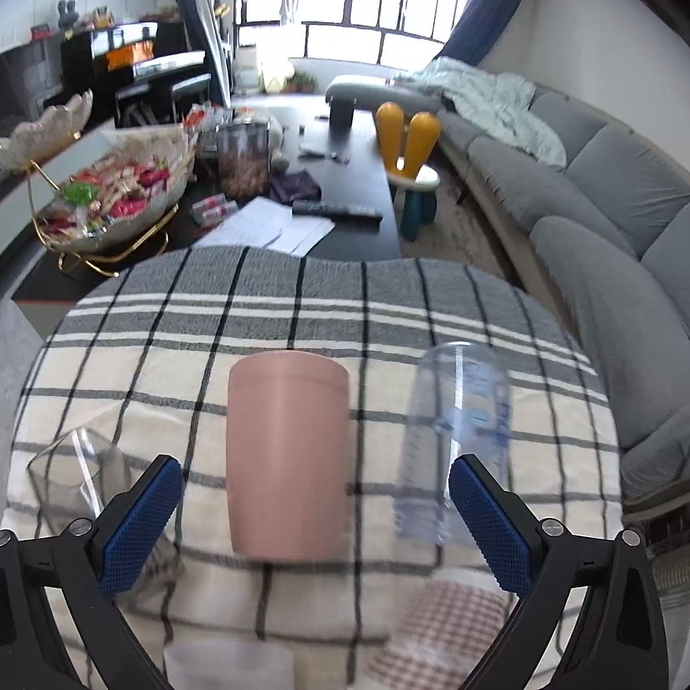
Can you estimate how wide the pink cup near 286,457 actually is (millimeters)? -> 70 millimeters
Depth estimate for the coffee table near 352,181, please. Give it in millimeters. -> 638 millimeters
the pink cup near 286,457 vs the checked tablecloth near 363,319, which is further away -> the checked tablecloth
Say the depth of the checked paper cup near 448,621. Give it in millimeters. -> 119 millimeters
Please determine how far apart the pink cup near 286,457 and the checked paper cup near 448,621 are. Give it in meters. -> 0.125 meters
